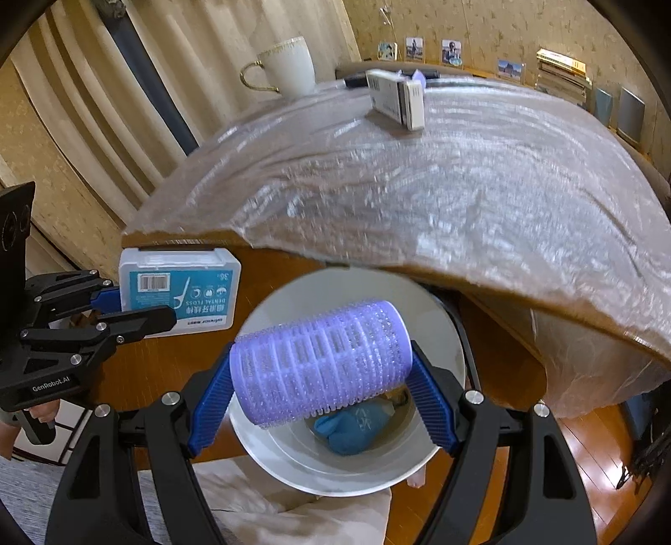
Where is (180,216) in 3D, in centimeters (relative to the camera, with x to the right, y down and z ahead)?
(-17.0, -7.9, 26.9)

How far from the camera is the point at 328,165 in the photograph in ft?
0.747

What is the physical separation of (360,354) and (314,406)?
0.029m

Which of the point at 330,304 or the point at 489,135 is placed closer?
the point at 489,135

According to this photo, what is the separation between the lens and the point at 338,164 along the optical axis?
223 millimetres

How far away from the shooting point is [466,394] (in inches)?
2.80

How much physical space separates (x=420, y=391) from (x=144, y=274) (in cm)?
16.5

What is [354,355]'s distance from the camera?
100 millimetres

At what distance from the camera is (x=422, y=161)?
19.4 cm

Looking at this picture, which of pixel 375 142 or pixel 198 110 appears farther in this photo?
pixel 198 110

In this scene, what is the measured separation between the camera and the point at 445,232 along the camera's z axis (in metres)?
0.149

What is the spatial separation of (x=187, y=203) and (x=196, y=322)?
0.634 feet

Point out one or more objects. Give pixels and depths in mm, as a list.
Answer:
- purple hair roller [321,361]: 100 mm

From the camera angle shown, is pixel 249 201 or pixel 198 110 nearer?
pixel 249 201

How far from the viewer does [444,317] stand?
0.264 meters

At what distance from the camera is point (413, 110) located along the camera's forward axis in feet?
0.666

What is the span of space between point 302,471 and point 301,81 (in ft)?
1.930

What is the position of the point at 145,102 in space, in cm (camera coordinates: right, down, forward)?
(-85.7, -86.7, 79.1)
